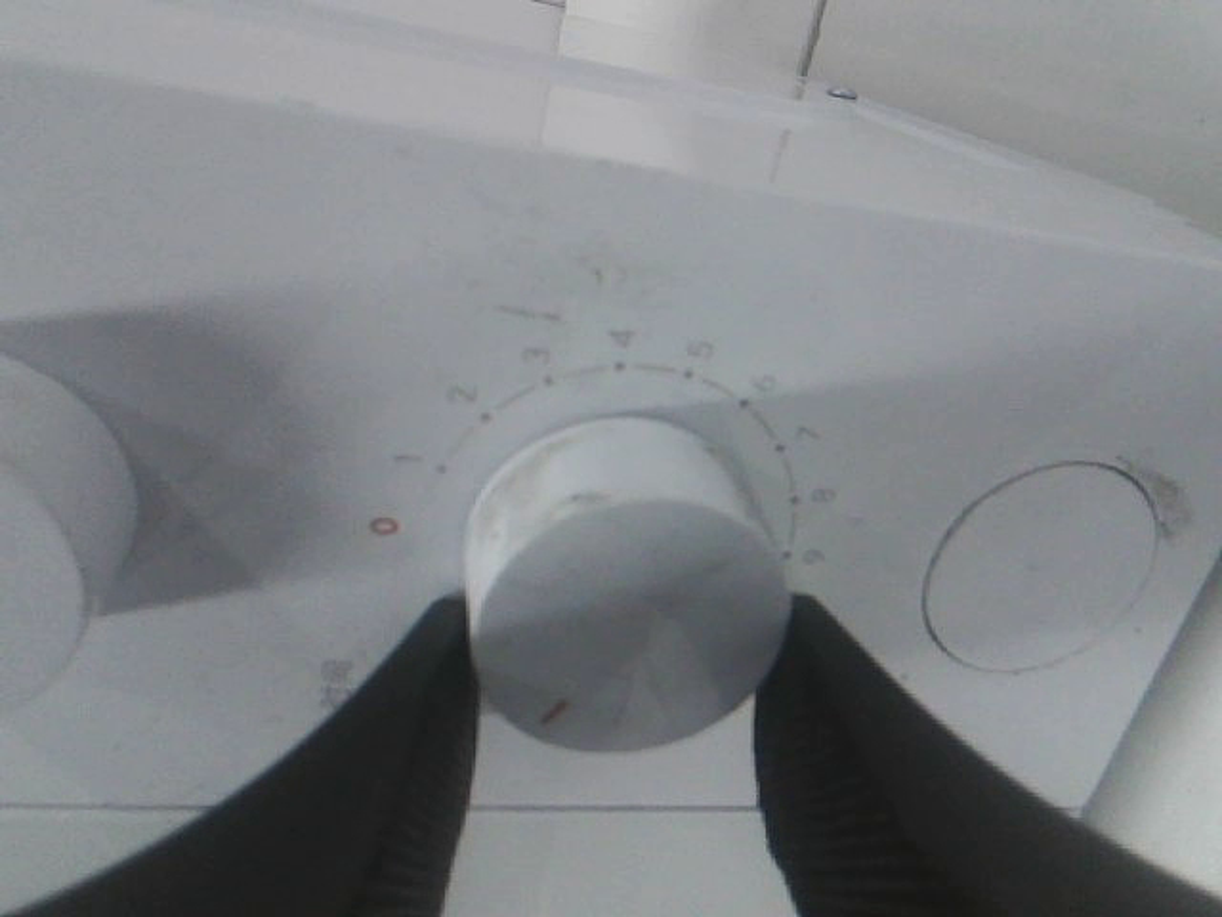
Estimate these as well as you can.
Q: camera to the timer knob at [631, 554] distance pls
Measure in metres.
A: 0.102 metres
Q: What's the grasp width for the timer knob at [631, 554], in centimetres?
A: 3.5 centimetres
